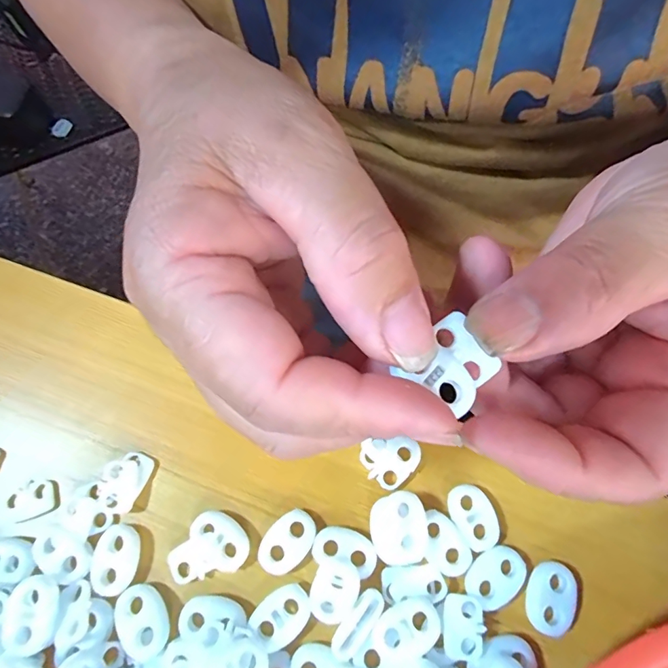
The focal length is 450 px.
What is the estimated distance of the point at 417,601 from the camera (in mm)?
146

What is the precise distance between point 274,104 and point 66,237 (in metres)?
0.87

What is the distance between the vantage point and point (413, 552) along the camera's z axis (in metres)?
0.15

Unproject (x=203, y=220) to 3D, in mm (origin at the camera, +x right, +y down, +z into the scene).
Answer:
(-28, -24, 96)

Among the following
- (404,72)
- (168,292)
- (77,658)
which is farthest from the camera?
(404,72)

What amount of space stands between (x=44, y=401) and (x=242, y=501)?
0.09 m

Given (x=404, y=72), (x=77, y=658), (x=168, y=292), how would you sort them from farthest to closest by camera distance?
1. (x=404, y=72)
2. (x=77, y=658)
3. (x=168, y=292)

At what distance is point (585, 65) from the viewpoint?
0.14 metres

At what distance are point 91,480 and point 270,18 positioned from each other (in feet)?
0.60

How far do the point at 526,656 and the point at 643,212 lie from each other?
137mm

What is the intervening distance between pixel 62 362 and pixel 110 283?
2.197ft

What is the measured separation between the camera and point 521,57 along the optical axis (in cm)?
14.9

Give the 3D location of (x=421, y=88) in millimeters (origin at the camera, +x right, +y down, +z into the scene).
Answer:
(32, -90, 165)

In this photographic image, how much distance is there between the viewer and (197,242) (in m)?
0.10

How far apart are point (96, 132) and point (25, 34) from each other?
5.70 inches

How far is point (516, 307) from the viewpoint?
107 millimetres

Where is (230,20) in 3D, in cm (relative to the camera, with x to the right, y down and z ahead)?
(-4.1, -12.5, 17.8)

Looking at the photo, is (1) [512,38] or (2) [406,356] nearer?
(2) [406,356]

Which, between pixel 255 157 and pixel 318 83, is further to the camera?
pixel 318 83

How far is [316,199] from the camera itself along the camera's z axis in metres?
0.09

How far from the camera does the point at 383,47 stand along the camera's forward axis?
6.42 inches

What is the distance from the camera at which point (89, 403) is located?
7.12 inches

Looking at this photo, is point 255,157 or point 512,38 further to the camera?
point 512,38
